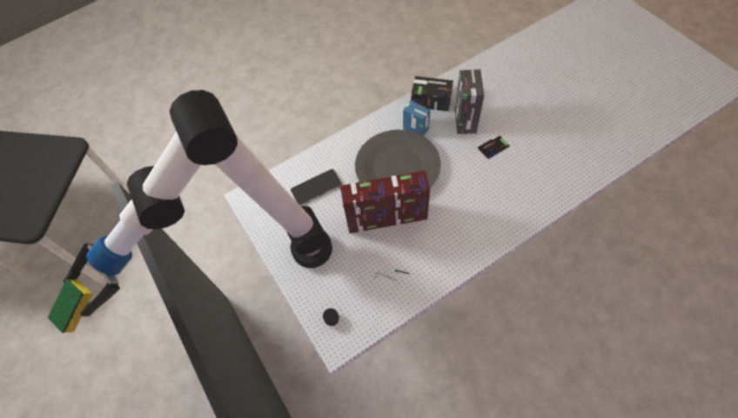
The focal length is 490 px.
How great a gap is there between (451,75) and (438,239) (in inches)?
24.22

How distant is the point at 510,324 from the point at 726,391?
74.6 cm

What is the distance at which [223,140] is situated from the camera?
0.809m

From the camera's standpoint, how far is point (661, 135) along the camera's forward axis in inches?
58.35

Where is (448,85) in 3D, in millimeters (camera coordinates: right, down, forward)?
(250, -386, 1544)

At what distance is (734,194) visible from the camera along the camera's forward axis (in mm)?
2072

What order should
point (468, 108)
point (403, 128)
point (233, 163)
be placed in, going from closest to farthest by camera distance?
point (233, 163), point (468, 108), point (403, 128)

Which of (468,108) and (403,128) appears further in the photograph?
(403,128)

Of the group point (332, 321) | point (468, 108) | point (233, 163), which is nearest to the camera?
point (233, 163)

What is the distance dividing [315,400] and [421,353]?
16.63 inches

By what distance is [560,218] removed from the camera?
1.378 meters

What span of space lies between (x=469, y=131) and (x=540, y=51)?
0.435 metres

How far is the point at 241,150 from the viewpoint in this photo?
0.888m

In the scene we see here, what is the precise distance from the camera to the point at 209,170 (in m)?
2.305

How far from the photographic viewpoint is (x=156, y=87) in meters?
2.588

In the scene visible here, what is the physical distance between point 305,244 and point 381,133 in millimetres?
484

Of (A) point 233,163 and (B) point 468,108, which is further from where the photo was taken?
(B) point 468,108

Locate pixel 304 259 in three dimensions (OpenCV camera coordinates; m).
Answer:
(-0.174, 0.136, 1.318)

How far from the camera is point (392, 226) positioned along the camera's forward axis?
138.9cm

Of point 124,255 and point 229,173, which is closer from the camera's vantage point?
point 229,173

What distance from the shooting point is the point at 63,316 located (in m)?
1.011

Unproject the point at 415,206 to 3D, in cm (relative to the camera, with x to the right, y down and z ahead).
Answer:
(12.4, -0.6, 131.6)

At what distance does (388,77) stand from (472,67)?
2.983 ft
